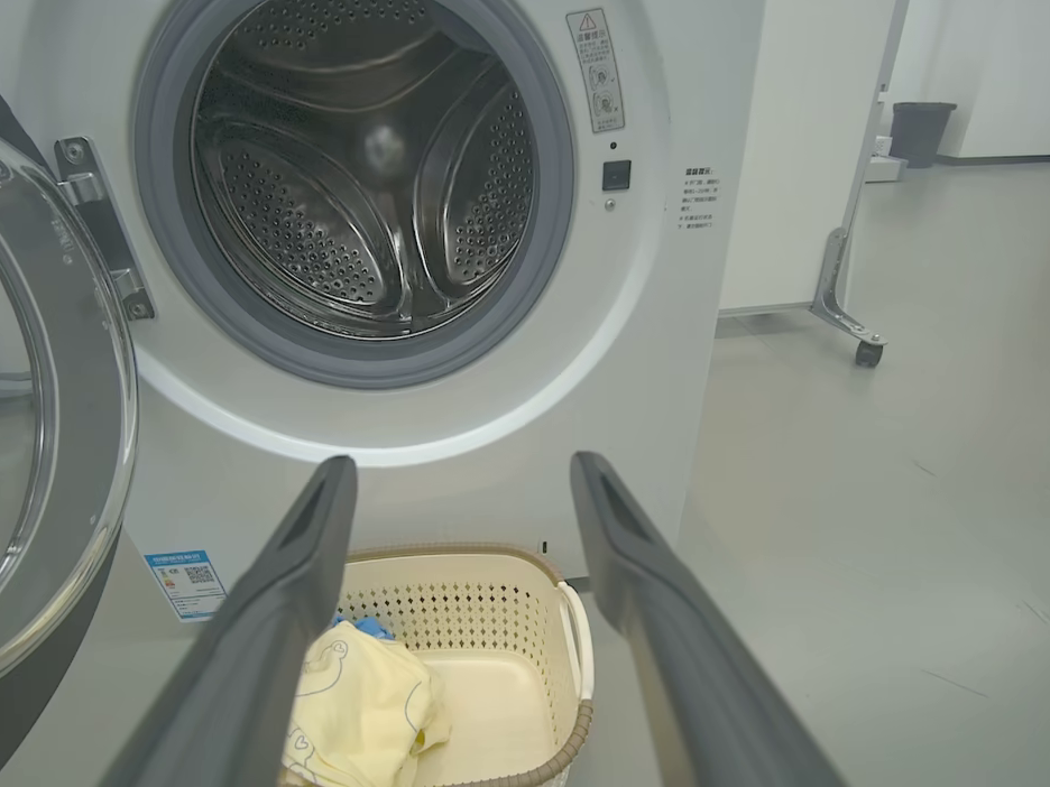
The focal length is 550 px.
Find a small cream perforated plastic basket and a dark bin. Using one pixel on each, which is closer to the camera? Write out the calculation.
Small cream perforated plastic basket: pixel (476, 603), depth ≈ 56.5 cm
Dark bin: pixel (919, 118), depth ≈ 239.1 cm
Compare the depths: 56.5 < 239.1
Closer to the camera: small cream perforated plastic basket
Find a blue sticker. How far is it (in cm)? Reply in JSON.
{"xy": [186, 575], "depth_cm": 59.1}
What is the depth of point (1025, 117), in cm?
227.0
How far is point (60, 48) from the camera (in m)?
0.363
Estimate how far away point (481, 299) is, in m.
0.484
